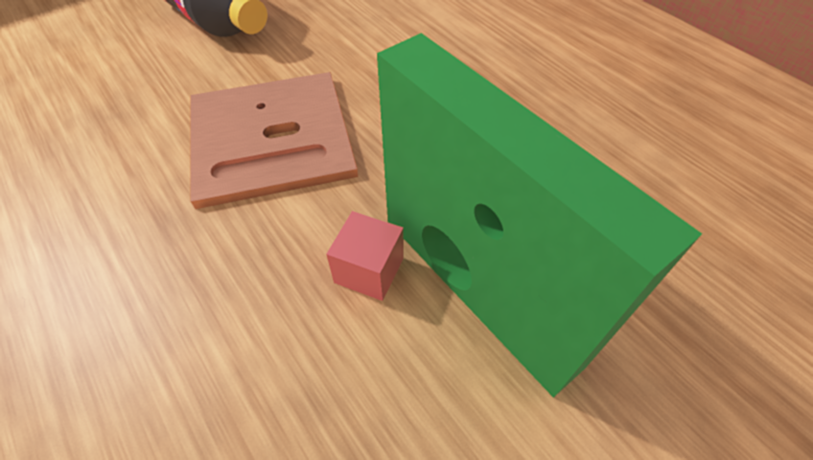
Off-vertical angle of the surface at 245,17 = 0 deg
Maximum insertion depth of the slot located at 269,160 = 0.4 cm
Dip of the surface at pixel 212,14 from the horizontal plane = 89 deg
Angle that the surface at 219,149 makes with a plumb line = 90 deg
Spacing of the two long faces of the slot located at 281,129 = 1.5 cm
